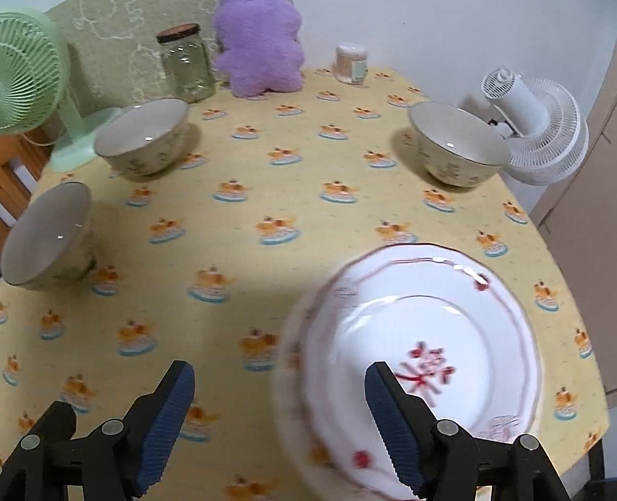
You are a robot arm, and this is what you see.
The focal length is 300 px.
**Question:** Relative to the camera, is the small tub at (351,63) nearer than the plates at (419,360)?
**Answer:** Nope

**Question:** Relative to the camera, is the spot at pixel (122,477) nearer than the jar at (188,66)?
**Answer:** Yep

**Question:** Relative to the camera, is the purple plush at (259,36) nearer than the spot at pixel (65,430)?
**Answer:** Nope

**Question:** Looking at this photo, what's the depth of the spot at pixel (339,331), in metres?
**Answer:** I'd estimate 0.195 metres.

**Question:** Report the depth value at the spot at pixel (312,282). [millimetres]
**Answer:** 266 millimetres or so.

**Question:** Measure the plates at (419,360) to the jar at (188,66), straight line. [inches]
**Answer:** Just about 20.2 inches.

